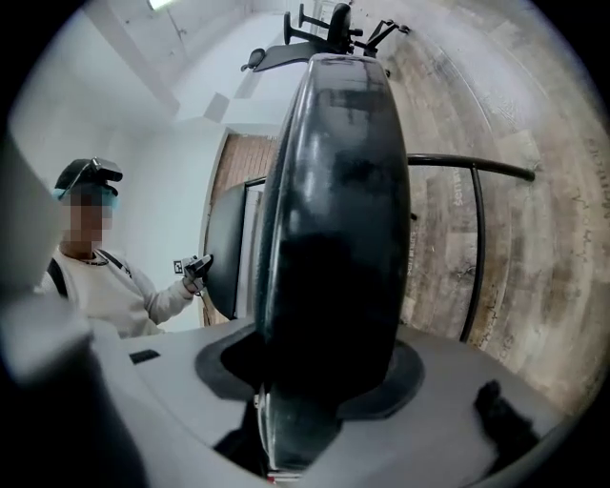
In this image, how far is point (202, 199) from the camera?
51.69 inches

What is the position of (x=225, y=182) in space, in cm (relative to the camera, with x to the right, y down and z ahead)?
(-93.0, -71.3, 146.0)

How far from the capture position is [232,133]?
4.711 ft

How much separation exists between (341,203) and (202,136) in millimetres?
2178

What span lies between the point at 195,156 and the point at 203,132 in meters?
0.346

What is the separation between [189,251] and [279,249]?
1766 millimetres

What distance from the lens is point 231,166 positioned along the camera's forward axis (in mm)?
1460

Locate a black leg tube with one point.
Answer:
(480, 237)

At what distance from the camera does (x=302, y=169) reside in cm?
7.4

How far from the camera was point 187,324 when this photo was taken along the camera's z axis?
1393 mm

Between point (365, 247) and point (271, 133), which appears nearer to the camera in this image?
point (365, 247)

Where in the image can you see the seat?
(335, 237)

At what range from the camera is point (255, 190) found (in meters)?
0.704

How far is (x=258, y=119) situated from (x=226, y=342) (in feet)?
6.410

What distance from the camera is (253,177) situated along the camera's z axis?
1.491 metres

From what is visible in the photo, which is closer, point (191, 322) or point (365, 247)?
point (365, 247)

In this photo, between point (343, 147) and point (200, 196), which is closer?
point (343, 147)

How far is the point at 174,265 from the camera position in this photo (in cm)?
46.6

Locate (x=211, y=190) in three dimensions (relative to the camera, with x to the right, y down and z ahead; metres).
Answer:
(-1.069, -0.611, 1.394)
